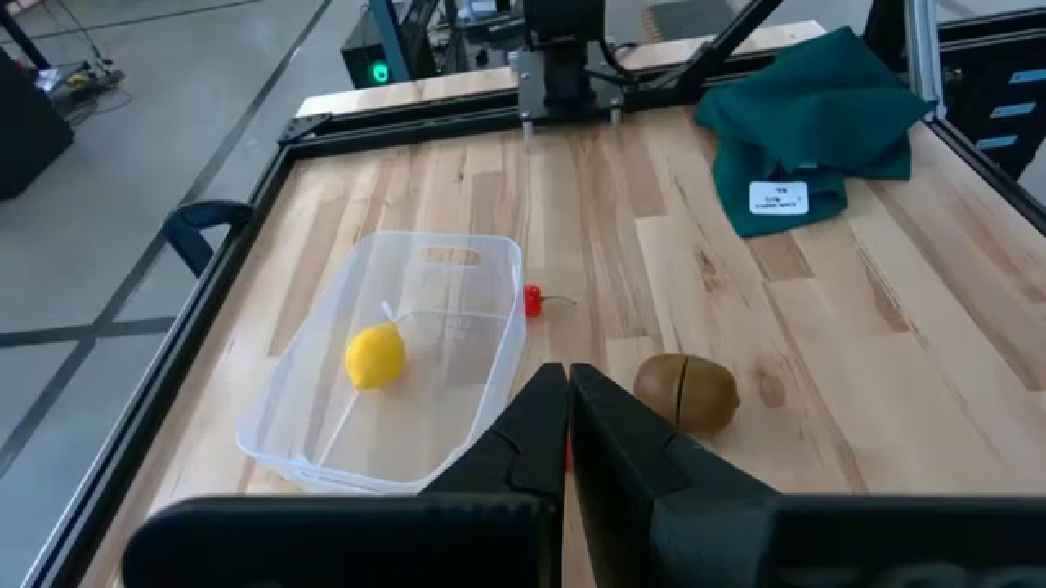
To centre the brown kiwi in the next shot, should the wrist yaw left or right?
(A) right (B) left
(A) right
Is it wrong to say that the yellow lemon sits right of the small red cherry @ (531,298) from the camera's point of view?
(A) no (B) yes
(B) yes
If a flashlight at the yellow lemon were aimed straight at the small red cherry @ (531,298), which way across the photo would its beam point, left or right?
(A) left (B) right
(B) right
